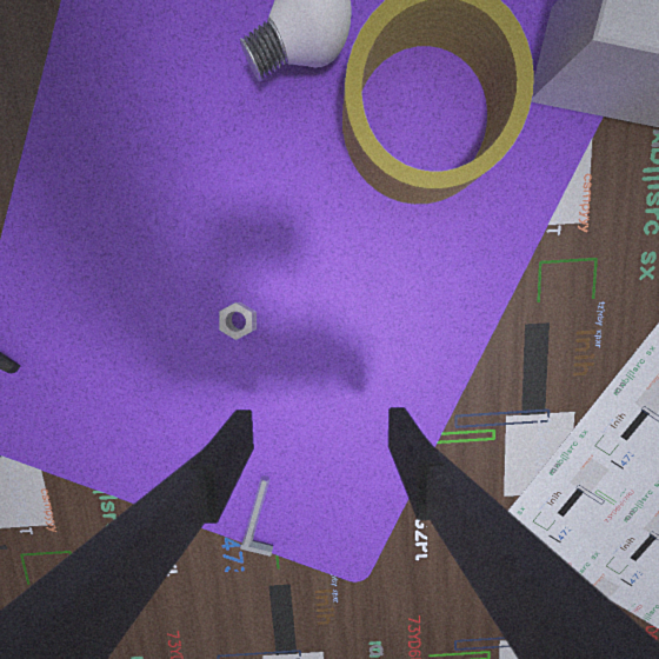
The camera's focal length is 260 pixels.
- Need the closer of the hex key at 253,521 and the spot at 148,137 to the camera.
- The spot at 148,137.
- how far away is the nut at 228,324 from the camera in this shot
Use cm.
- 16 centimeters.
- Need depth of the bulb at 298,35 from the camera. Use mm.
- 123 millimeters.
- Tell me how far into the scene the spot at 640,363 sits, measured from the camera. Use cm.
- 17 centimeters.
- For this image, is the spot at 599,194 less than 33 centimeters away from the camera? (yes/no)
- Yes.
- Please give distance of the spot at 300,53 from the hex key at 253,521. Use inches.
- 11 inches.
